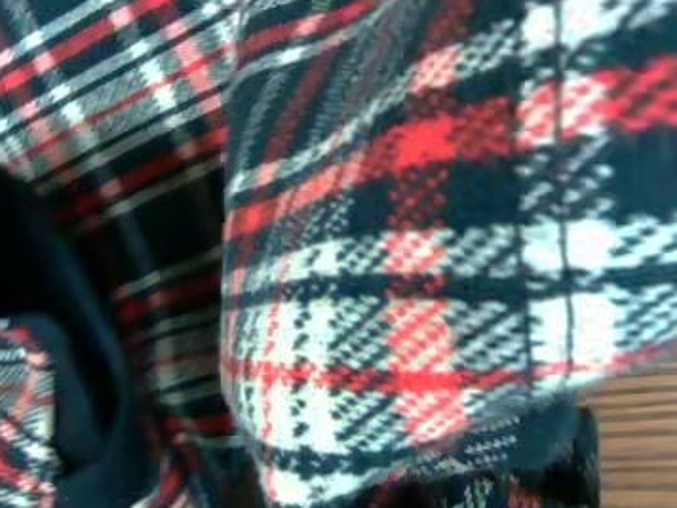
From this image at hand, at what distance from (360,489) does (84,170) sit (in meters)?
0.136

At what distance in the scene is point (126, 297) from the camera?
0.580ft

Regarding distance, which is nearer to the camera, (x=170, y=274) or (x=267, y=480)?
(x=267, y=480)

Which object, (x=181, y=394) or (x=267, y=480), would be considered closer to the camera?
(x=267, y=480)

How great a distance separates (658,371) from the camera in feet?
0.546

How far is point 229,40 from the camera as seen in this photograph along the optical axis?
0.155m

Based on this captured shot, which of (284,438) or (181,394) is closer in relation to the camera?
(284,438)

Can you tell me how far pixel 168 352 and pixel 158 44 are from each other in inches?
3.37

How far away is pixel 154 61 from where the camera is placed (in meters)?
0.160

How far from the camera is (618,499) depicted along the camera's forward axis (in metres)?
0.181

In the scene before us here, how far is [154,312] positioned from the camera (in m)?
0.177

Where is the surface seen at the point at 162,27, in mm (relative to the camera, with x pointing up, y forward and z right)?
(59, 157, -46)

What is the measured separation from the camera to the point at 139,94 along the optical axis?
16.4cm

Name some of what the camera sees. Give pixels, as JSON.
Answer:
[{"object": "plaid cloth", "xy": [533, 214]}]

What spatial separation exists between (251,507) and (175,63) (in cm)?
12.4

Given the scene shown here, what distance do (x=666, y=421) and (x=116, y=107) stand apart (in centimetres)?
17.3

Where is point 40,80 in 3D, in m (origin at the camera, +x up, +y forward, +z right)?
(0.048, 0.168, -0.082)

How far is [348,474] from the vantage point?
68mm
